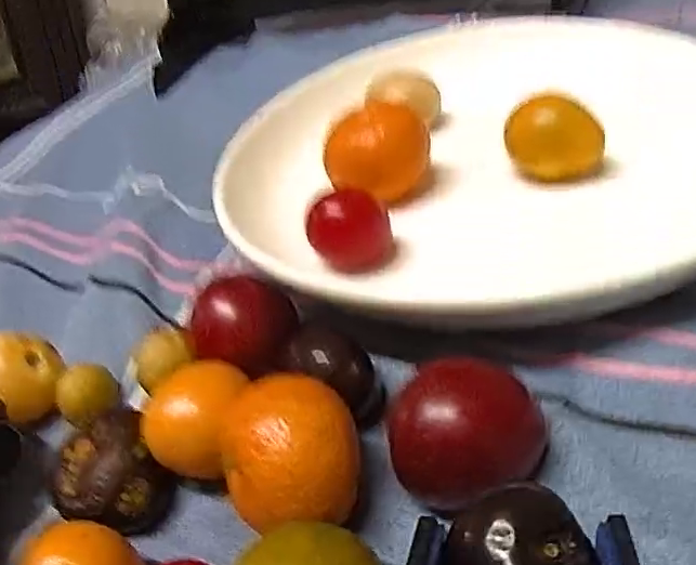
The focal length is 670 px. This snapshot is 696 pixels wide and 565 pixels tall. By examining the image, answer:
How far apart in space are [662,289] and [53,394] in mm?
230

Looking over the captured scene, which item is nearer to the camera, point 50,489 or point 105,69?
point 50,489

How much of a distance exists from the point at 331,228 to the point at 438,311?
68mm

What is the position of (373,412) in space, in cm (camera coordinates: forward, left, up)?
(20.6, -0.8, -4.1)

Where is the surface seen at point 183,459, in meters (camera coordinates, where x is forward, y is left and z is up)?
(0.190, 0.051, -0.050)

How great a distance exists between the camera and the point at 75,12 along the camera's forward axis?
1.505 metres

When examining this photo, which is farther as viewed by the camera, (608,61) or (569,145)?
(608,61)

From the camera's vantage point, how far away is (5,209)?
44.3 centimetres

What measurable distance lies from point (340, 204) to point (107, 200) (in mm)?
214

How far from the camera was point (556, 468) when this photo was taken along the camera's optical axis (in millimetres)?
167

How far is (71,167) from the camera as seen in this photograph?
466 millimetres

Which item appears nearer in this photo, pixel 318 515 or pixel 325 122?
pixel 318 515

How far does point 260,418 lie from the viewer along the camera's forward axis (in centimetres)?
16.8

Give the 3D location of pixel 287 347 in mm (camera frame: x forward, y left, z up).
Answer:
(212, 20, -20)

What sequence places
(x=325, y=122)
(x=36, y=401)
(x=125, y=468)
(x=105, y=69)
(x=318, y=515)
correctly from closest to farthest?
(x=318, y=515)
(x=125, y=468)
(x=36, y=401)
(x=325, y=122)
(x=105, y=69)

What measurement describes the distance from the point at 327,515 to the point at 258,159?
20.0 centimetres

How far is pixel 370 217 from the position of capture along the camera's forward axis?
0.793 ft

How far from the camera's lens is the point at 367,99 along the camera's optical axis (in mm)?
336

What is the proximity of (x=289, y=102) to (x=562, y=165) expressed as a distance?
0.511 ft

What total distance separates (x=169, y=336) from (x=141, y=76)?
17.09 inches

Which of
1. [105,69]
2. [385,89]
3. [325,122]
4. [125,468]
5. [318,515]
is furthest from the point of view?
[105,69]

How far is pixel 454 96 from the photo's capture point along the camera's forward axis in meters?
0.356

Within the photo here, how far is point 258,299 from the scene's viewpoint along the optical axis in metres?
0.220
